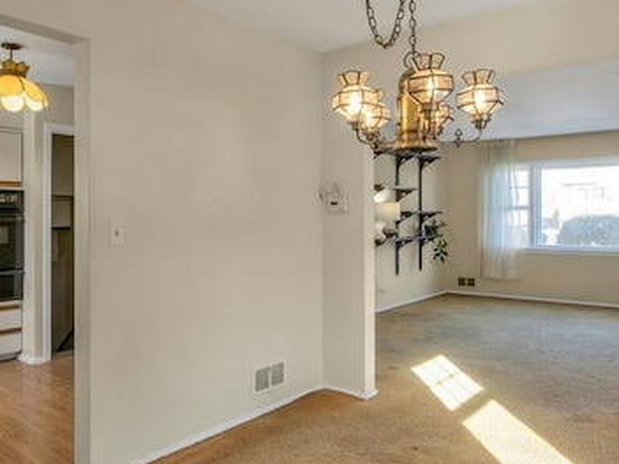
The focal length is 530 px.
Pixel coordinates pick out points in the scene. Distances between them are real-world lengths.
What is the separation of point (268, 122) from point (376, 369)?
7.51 feet

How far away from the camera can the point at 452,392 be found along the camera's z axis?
156 inches

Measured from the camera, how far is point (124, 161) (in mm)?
2624

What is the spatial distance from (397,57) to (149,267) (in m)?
2.09

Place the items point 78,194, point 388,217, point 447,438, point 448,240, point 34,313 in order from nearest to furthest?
point 78,194 < point 447,438 < point 34,313 < point 388,217 < point 448,240

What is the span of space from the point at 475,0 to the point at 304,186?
1.59 metres

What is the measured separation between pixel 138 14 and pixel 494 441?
10.0 feet

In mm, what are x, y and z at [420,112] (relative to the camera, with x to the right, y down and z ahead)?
(393, -432, 1912)

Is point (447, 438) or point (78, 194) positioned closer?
point (78, 194)

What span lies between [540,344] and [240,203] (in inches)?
144

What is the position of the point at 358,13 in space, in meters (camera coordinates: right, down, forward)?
(0.29, -1.31, 3.16)

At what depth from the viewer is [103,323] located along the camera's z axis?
101 inches

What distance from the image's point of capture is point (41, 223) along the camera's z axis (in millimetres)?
4597

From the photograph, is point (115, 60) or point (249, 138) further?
point (249, 138)

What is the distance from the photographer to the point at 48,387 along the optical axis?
3.94 m

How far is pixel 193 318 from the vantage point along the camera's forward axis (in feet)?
9.91

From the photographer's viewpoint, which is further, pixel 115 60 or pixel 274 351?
pixel 274 351

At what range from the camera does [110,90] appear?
255 cm

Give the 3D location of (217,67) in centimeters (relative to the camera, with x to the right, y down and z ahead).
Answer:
(-55, -99, 312)

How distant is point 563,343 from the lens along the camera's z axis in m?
5.49

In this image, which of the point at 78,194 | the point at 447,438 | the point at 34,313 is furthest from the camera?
the point at 34,313

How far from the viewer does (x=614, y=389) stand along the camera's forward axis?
4.12m

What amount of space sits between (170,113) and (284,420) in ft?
6.57
